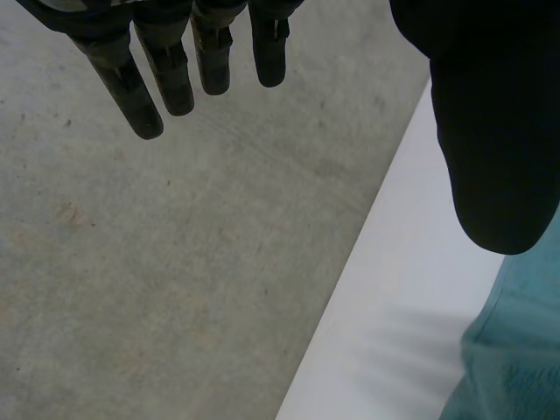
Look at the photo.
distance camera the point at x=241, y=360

~51.4 centimetres

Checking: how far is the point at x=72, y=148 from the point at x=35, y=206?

~9.7 centimetres

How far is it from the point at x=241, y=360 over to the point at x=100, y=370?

~19.4 centimetres

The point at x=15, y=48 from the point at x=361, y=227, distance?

~61.0 centimetres

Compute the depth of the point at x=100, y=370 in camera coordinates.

~46.4 centimetres

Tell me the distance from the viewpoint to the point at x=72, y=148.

~50.4 centimetres

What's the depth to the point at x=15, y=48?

~50.7 centimetres

